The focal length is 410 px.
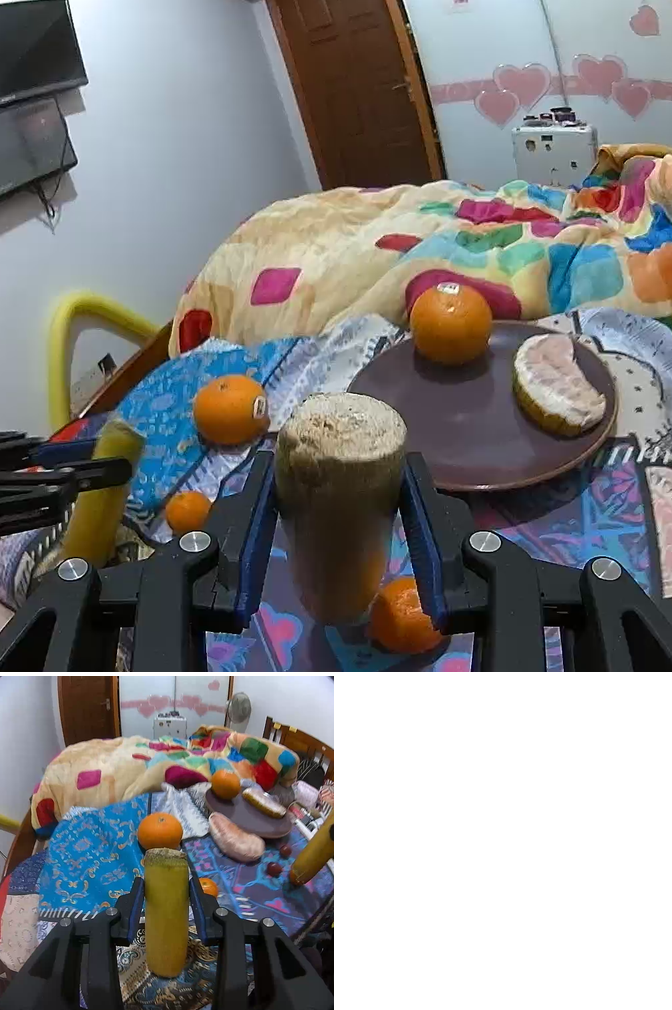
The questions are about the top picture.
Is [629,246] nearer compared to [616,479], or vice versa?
[616,479]

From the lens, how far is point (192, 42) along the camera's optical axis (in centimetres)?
172.0

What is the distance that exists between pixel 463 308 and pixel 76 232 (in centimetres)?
141.5

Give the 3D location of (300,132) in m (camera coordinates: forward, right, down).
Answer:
(2.669, -0.249, -1.454)

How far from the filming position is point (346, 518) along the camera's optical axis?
0.312ft

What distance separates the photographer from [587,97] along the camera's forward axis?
1.454m

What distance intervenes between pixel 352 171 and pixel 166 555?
290.5 cm

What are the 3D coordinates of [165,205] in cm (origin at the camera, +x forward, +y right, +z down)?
(163.9, -74.1, -58.1)

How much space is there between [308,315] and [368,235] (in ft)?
0.800

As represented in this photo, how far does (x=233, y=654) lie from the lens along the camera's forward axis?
0.509 ft

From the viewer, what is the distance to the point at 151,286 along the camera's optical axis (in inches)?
61.58

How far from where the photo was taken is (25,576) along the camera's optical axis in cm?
21.1

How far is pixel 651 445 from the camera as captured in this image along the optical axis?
197 mm

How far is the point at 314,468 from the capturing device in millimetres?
92

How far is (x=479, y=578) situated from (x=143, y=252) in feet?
5.595

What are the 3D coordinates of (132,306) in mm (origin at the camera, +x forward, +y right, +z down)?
(1462, -788, -128)

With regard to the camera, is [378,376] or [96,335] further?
[96,335]

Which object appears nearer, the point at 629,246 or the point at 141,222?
the point at 629,246

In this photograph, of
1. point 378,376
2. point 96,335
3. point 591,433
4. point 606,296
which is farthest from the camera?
point 96,335

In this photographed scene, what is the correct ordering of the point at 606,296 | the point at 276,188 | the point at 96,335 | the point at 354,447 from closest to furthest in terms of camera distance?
the point at 354,447, the point at 606,296, the point at 96,335, the point at 276,188

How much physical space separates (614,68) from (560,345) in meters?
2.021

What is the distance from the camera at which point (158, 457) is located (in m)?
0.327

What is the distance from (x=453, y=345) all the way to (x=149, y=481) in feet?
0.880
